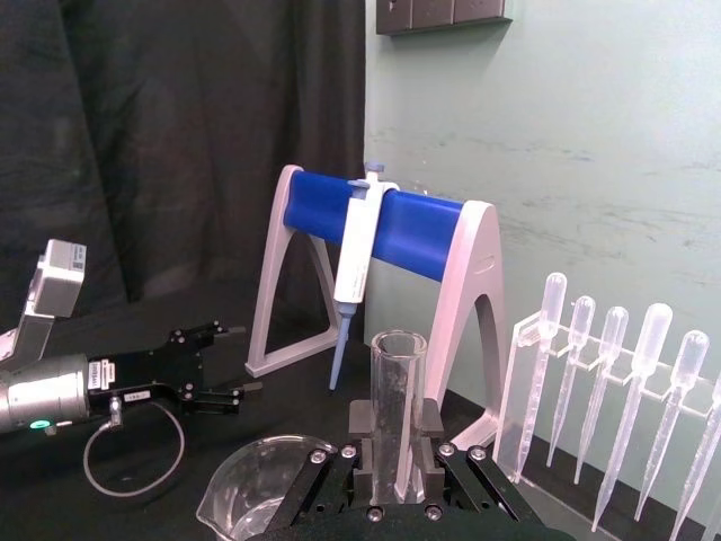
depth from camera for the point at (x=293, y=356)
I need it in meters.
0.648 meters.

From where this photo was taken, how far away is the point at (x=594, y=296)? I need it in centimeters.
71.8 centimeters.

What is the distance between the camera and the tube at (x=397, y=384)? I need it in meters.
0.137 meters.

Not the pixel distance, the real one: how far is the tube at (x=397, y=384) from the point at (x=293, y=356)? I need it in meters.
0.530 meters.

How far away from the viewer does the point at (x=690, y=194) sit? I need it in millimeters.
588 millimeters.

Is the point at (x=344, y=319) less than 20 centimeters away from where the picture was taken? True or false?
False.

